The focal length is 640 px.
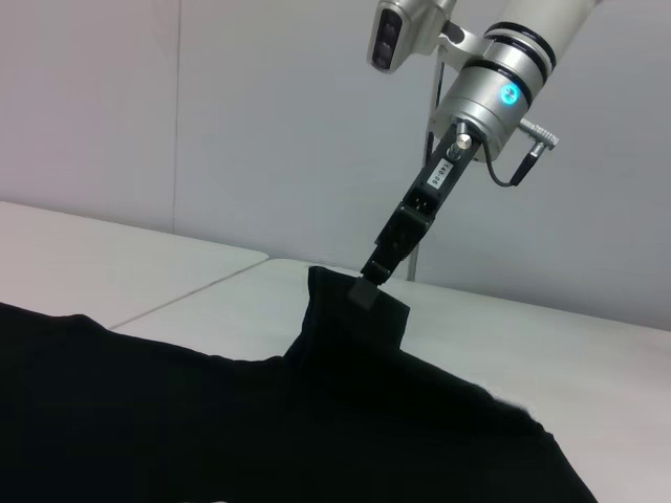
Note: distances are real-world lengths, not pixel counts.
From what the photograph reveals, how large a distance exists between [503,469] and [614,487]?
76 millimetres

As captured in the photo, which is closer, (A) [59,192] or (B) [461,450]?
(B) [461,450]

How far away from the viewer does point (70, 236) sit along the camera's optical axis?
89.2 cm

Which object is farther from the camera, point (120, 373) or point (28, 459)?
point (120, 373)

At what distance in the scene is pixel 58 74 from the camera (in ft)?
3.201

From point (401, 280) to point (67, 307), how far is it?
0.417 metres

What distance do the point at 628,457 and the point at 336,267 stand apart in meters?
0.488

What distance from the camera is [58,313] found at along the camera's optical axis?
2.008ft

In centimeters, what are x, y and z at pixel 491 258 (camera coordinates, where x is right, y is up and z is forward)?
(20.7, -0.4, 81.6)

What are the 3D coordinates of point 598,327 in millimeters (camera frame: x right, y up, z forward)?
(307, -82, 734)

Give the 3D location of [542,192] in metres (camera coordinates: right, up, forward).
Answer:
(0.260, 0.077, 0.780)

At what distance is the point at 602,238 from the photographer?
2.530 feet

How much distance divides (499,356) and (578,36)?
0.385m

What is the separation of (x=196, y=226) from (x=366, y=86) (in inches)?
12.98

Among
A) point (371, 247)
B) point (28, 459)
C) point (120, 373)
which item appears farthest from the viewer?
point (371, 247)

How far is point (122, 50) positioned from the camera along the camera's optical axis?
93.1 centimetres

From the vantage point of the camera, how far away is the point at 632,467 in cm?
44.0

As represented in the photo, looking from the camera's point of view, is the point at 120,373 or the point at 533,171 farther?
the point at 533,171

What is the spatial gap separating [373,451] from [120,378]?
0.658 ft

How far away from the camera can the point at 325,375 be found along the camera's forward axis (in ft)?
1.639

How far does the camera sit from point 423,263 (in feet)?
2.775

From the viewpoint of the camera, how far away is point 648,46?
71.4 cm

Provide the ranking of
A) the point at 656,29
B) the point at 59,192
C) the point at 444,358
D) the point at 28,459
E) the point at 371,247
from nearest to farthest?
the point at 28,459 → the point at 444,358 → the point at 656,29 → the point at 371,247 → the point at 59,192
